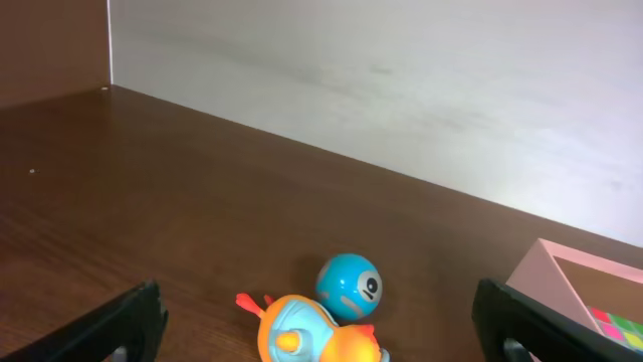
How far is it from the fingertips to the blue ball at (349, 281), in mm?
~189 millimeters

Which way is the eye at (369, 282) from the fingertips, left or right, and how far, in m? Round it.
right by 0.04 meters

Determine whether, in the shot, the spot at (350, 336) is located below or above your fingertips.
below

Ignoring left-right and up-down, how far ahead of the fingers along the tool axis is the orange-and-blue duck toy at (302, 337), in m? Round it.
~0.08 meters

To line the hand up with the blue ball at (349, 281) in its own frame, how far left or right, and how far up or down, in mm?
right by 23 millimeters / down by 124 millimeters

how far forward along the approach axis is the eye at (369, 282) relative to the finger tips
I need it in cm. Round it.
~14 centimeters

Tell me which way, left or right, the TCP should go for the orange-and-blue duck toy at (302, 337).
left

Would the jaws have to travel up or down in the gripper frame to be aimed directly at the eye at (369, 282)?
down

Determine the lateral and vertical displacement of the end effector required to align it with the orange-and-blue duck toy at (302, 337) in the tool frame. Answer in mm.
left by 13 millimeters / down by 120 millimeters

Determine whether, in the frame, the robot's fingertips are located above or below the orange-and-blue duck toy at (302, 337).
above

